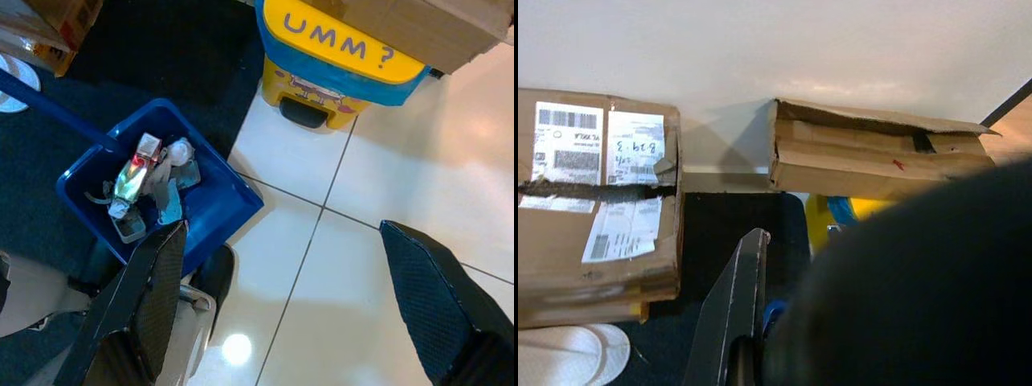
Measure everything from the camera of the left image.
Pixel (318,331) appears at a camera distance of 66.5 cm.
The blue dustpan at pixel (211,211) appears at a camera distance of 66.6 cm.
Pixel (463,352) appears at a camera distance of 6.8 cm.
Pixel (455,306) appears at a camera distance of 7.2 cm.
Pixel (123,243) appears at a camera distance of 61.9 cm.
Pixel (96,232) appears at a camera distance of 56.0 cm.
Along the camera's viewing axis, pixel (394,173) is 71.7 cm out.
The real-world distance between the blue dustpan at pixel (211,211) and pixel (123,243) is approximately 17.9 cm.
